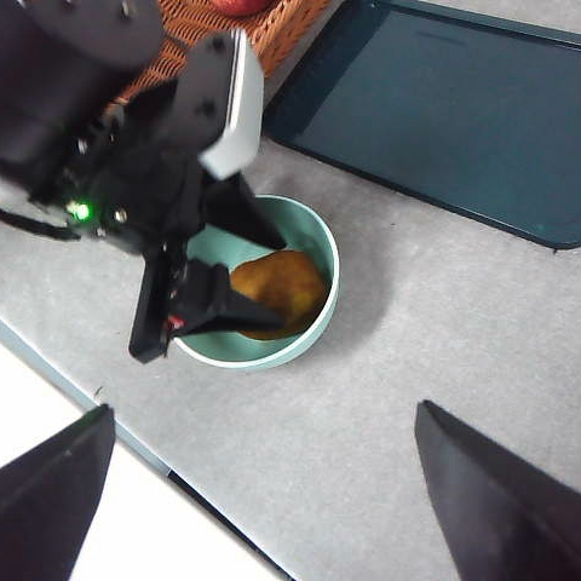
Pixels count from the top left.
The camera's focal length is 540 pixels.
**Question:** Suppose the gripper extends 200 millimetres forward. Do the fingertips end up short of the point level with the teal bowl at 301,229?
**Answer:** yep

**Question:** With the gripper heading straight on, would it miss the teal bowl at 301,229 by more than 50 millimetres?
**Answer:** nope

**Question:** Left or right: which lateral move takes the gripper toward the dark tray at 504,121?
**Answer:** right

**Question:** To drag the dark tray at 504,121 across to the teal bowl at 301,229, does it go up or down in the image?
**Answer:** down

